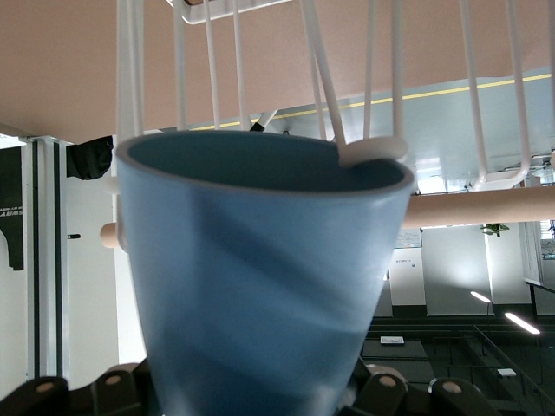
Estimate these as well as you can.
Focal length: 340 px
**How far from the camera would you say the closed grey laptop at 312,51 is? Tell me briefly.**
I don't see the closed grey laptop anywhere in the frame.

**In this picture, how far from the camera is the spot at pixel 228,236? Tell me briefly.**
7.2 centimeters from the camera.

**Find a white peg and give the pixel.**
373,152

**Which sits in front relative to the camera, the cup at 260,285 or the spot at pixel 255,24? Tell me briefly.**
Looks like the cup at 260,285.

